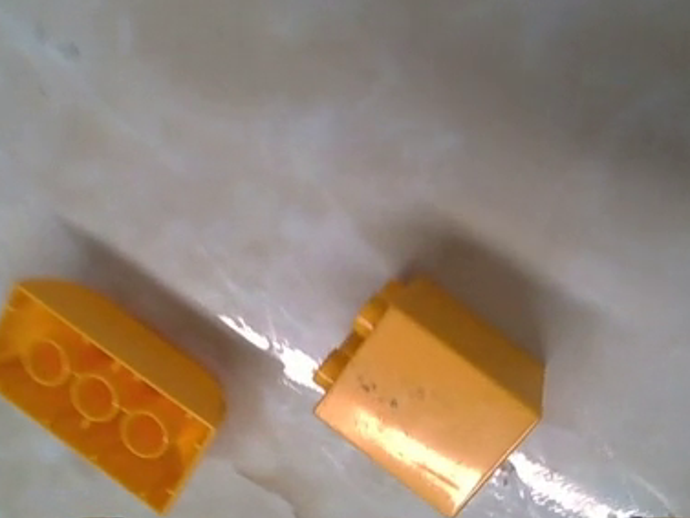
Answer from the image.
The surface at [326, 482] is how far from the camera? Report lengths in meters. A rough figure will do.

~0.19 meters

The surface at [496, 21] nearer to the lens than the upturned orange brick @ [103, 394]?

Yep

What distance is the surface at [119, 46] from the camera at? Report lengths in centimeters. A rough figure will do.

~19 centimeters

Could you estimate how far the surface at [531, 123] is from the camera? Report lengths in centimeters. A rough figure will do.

~16 centimeters

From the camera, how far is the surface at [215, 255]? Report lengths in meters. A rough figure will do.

~0.19 meters

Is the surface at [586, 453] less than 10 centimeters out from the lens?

Nope

